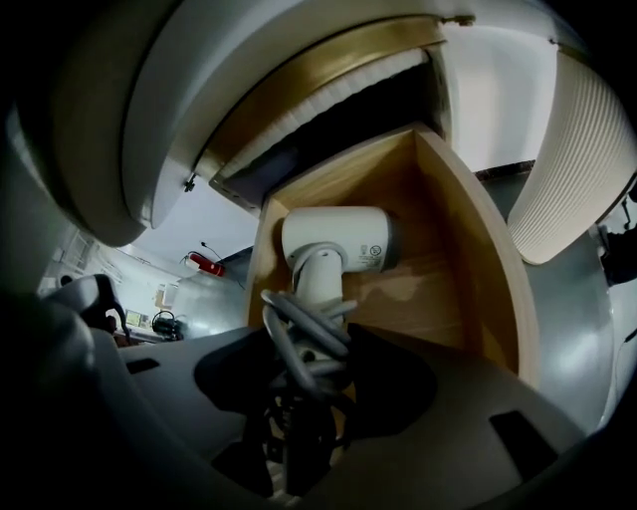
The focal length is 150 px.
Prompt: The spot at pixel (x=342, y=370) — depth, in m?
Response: About 0.072m

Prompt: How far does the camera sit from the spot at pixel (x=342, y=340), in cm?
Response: About 8.0cm

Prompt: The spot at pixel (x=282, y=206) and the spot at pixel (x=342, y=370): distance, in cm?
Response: About 21.2cm

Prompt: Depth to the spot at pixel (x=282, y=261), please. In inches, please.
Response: About 7.7in

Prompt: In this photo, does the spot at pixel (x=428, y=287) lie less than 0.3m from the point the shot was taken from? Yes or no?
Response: Yes

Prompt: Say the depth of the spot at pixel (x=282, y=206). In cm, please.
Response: About 21.9cm

